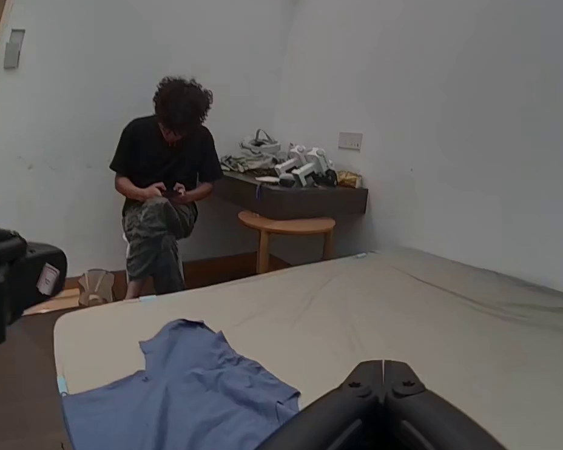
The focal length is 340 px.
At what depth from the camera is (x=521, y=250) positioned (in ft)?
3.773

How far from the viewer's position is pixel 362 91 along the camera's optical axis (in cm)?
179.1

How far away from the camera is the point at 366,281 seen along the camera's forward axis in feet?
3.860

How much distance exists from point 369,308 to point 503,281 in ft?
2.087

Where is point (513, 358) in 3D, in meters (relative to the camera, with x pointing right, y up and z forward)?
(0.551, -0.343, 0.670)

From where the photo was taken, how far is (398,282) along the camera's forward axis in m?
1.167

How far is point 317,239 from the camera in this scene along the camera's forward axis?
75.84 inches

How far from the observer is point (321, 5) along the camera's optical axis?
2.034 meters

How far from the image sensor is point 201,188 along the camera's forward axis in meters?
1.712

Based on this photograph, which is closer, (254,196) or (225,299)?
(225,299)

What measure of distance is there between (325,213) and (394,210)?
14.06 inches

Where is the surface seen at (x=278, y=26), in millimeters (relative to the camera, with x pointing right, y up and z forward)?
(-101, 1409, 2237)

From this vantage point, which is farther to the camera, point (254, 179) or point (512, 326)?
point (254, 179)

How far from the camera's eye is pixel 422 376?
64.9cm

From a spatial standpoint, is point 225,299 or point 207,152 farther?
point 207,152

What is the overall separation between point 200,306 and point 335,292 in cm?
42.3

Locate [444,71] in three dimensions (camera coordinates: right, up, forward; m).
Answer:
(0.722, 0.729, 1.371)

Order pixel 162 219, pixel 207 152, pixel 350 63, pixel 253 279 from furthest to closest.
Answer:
pixel 350 63
pixel 207 152
pixel 162 219
pixel 253 279

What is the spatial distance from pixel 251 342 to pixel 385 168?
4.065 feet

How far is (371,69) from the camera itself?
1.723 m

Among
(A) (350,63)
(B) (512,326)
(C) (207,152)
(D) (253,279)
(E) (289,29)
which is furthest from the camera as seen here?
(E) (289,29)

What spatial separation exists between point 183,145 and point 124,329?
100.5 cm

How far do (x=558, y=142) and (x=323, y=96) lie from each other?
4.649 ft
